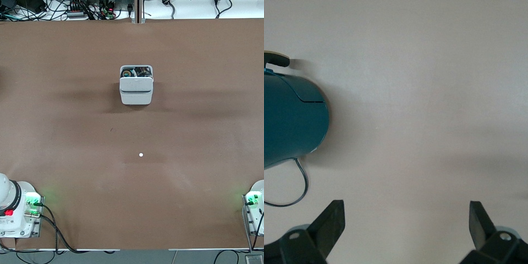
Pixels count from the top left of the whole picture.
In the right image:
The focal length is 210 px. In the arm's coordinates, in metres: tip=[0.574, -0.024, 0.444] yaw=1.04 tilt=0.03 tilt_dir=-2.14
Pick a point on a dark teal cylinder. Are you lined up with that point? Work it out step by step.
Dark teal cylinder: pixel (281, 123)
Going straight down, the gripper lands at: (422, 142)
Gap right in the picture ≈ -0.268 m
Gap up in the picture ≈ 0.065 m
Picture right, in the arm's axes = (cos(yaw), sin(yaw)) = (cos(1.04), sin(1.04)) = (0.506, 0.862)
Picture up, in the arm's axes = (-sin(yaw), cos(yaw)) = (-0.862, 0.506)
Move = gap right · picture right + gap up · picture up = -0.268 · (0.506, 0.862) + 0.065 · (-0.862, 0.506) = (-0.192, -0.198) m
Goal = tip + move = (0.574, -0.024) + (-0.192, -0.198) = (0.382, -0.222) m
Distance to move = √((-0.192)² + (-0.198)²) = 0.276 m
Lined up (within 0.02 m)? 0.276 ≥ 0.02, so no
